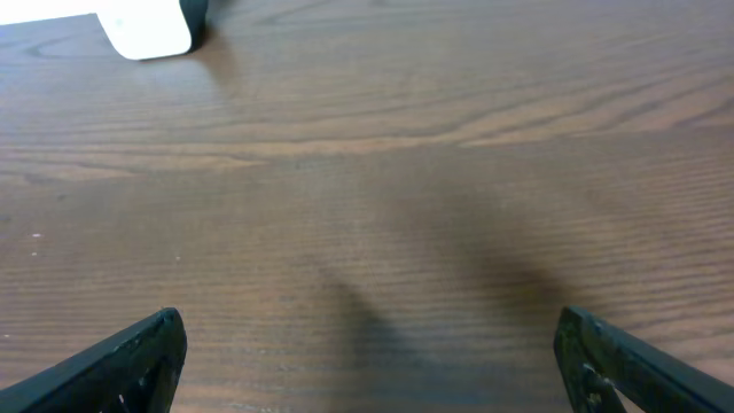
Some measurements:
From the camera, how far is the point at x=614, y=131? around 0.255 m
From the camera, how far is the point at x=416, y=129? around 0.282 m
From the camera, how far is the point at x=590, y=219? around 0.213 m
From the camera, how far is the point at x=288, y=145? around 0.289 m
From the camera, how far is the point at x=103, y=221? around 0.261 m
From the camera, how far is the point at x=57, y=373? around 0.063 m
